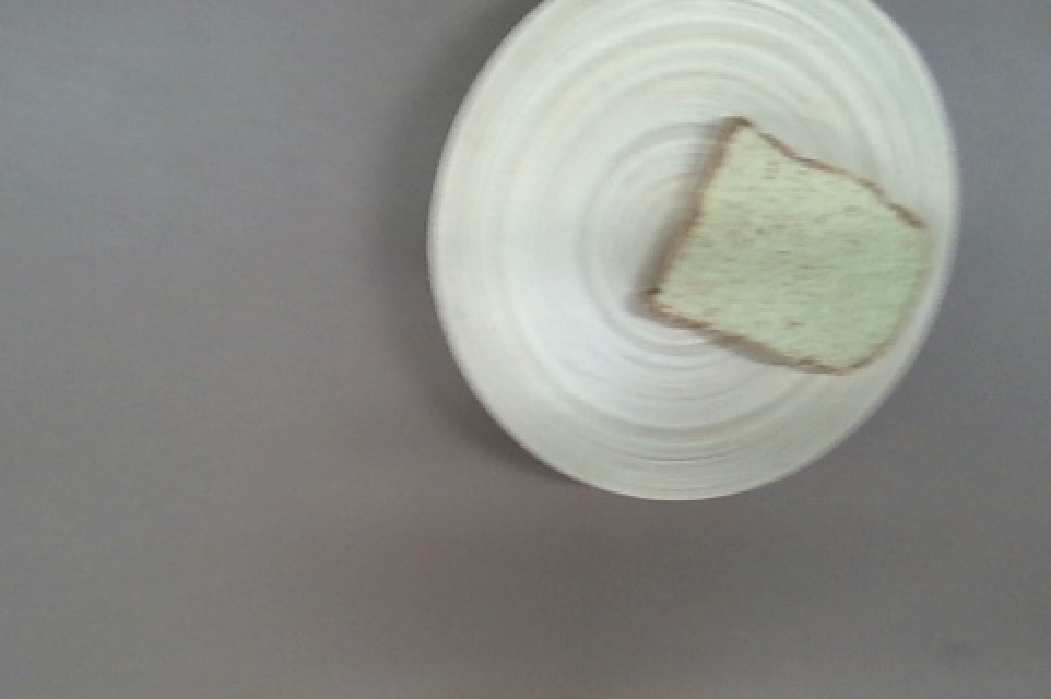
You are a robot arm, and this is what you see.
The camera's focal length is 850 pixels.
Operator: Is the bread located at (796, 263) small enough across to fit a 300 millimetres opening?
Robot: Yep.
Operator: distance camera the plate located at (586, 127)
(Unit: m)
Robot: 0.466 metres.
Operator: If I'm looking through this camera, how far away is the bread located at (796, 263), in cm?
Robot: 49.0 centimetres.
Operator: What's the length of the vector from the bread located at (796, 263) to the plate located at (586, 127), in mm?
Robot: 144 millimetres.
